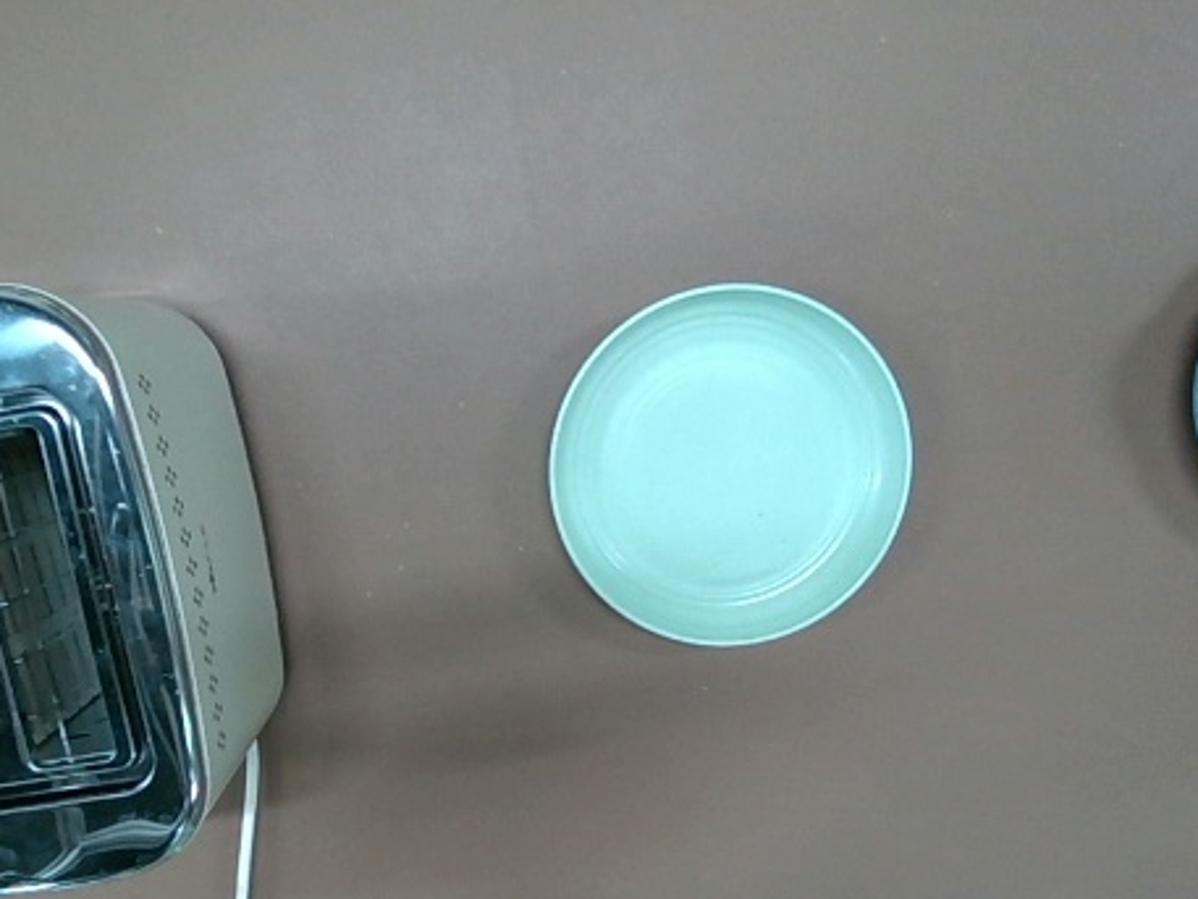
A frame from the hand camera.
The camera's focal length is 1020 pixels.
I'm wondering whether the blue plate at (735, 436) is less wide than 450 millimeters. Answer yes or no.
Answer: yes
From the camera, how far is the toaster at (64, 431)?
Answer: approximately 391 millimeters
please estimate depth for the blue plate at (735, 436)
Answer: approximately 569 millimeters
